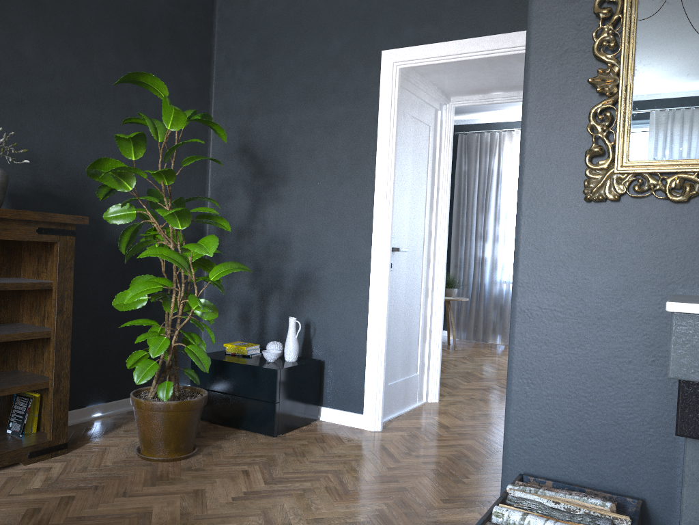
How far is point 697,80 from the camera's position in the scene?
1.84 meters

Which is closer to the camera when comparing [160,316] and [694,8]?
[694,8]

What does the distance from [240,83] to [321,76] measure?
0.67 m

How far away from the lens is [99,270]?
11.8 feet

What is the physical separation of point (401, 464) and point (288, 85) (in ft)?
8.15

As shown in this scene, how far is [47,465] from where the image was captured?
9.22ft

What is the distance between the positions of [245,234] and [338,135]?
955 millimetres

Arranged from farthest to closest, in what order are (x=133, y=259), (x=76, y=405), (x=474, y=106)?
(x=474, y=106) > (x=133, y=259) > (x=76, y=405)

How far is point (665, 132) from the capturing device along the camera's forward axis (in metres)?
1.88

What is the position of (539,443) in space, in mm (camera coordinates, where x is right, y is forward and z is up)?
(654, 2083, -590)

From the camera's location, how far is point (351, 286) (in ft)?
12.3

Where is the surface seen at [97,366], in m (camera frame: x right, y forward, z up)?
(-1.50, 3.61, -0.56)

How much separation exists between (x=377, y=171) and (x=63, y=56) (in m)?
1.85

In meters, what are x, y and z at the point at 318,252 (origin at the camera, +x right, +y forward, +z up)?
(-0.20, 3.88, 0.13)

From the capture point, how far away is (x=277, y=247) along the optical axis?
4038mm

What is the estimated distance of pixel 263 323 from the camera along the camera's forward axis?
409 centimetres

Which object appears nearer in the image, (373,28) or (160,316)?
(373,28)

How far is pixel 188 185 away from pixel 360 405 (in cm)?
189

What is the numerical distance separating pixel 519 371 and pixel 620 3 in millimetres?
1245

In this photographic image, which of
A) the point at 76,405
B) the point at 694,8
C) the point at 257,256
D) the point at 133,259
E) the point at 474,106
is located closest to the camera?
the point at 694,8

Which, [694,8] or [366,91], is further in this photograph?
[366,91]

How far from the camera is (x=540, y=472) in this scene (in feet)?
6.82

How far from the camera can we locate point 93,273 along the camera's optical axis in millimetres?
3547
